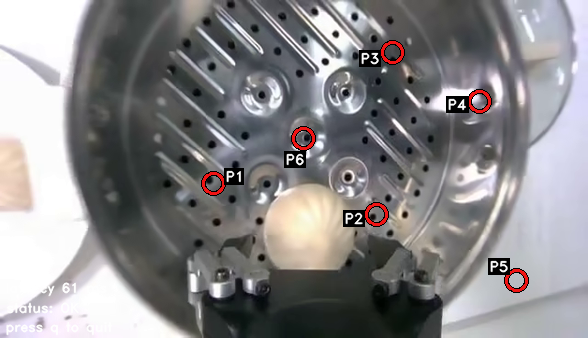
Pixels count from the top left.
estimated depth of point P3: 26.7 centimeters
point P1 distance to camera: 24.5 centimeters
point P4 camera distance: 25.4 centimeters
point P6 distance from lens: 26.2 centimeters
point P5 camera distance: 50.6 centimeters
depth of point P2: 28.5 centimeters
